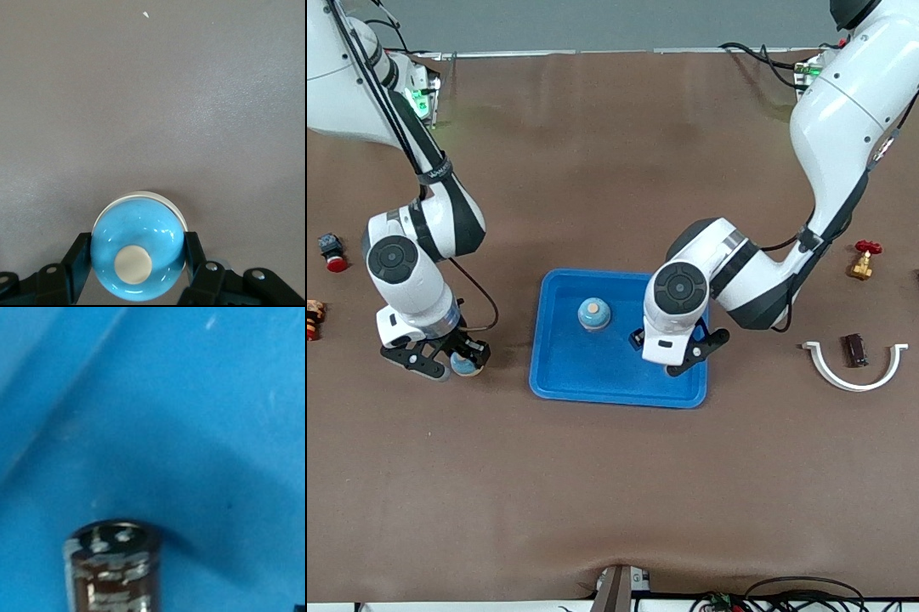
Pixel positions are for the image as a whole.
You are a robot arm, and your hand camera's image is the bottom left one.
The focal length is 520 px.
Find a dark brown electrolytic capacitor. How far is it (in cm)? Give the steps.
Location: (118, 609)
Opposite edges: (70, 605), (160, 604)
Span in pixels = √((160 − 70)² + (605 − 604)²) = 90 px
True span ≈ 2.7 cm
Depth = focal length × true span ÷ span in pixels = 520 × 2.7 ÷ 90 = 15.6 cm
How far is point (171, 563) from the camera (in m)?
0.18
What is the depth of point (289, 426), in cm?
16.0
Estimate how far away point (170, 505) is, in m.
0.17
